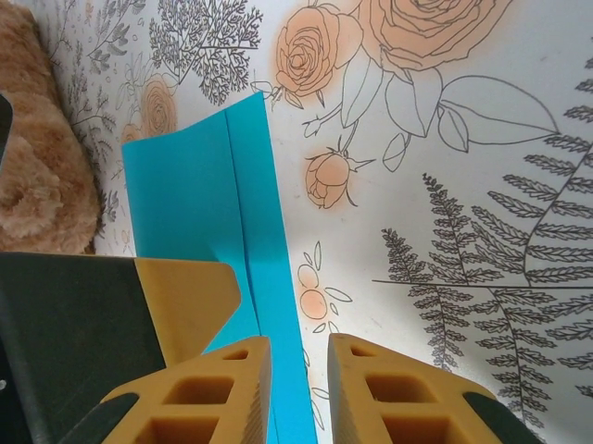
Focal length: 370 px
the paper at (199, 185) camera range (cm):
17
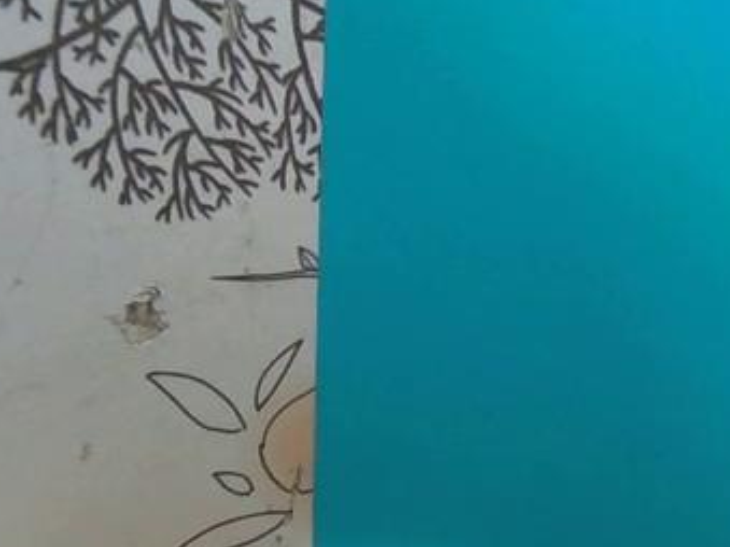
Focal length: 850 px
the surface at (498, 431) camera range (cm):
9
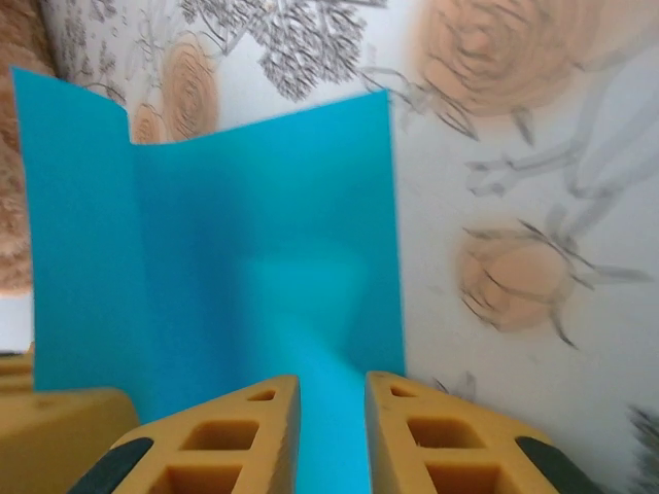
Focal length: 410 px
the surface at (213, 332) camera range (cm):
13
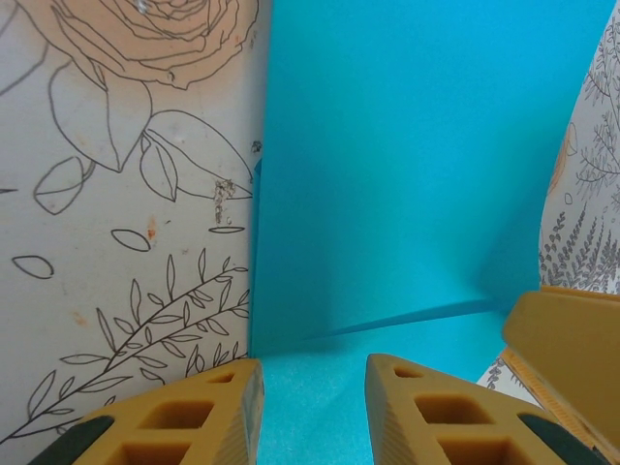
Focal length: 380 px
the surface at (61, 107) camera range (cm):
6
